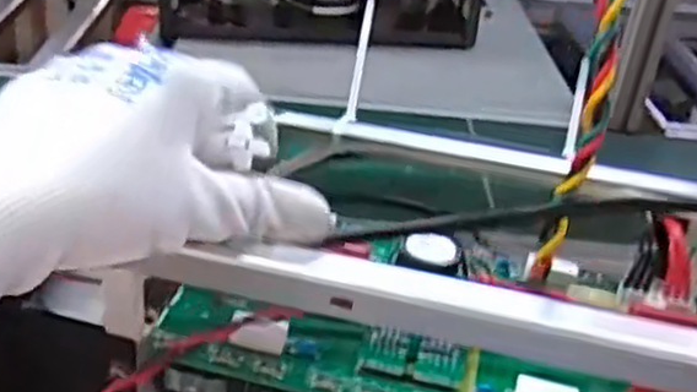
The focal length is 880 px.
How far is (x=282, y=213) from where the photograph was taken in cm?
31.1

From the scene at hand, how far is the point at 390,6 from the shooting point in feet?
5.085

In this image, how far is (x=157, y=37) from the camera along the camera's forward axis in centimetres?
145.6

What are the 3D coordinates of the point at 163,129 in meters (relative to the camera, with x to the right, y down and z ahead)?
(-0.060, -0.021, 0.279)

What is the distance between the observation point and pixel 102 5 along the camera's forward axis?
1.639m

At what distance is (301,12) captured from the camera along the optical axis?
155.8cm

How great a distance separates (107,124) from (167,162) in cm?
2.4

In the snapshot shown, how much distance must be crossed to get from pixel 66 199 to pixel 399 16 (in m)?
1.370

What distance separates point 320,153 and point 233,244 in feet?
0.353

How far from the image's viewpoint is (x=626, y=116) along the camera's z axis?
4.075ft

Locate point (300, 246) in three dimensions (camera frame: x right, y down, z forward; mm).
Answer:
(-18, 19, 320)

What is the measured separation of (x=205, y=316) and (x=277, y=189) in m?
0.071

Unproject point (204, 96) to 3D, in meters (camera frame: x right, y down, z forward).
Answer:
(-0.050, -0.034, 0.300)

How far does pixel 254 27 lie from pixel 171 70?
4.129 feet

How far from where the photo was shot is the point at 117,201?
26.5cm

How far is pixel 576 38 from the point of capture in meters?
1.785

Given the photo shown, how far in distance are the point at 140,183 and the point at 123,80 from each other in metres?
0.037

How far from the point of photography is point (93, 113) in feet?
0.877
